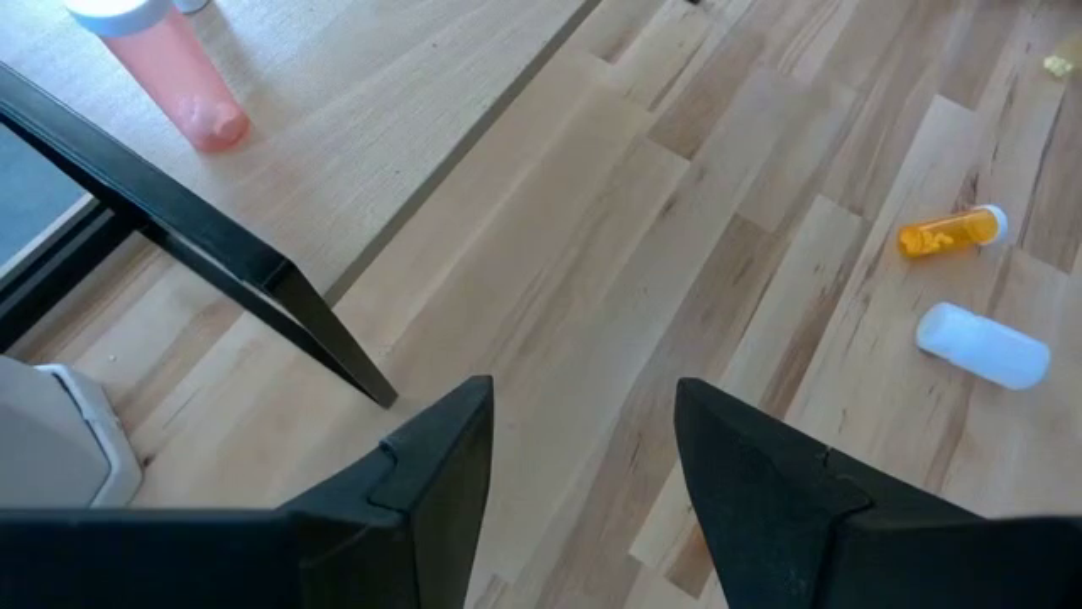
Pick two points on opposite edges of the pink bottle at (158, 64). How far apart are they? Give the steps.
True span ≈ 2.4 cm
Endpoints: (139, 83), (193, 32)
Span in pixels = √((193 − 139)² + (83 − 32)²) = 74 px
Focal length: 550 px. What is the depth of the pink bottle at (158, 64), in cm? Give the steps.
Distance = focal length × true span ÷ span in pixels = 550 × 2.4 ÷ 74 = 17.8 cm
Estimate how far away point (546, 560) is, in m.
0.29
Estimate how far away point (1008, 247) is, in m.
0.38
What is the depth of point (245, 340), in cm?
32.8
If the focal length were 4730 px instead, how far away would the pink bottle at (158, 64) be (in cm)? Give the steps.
Distance = focal length × true span ÷ span in pixels = 4730 × 2.4 ÷ 74 = 153.4 cm
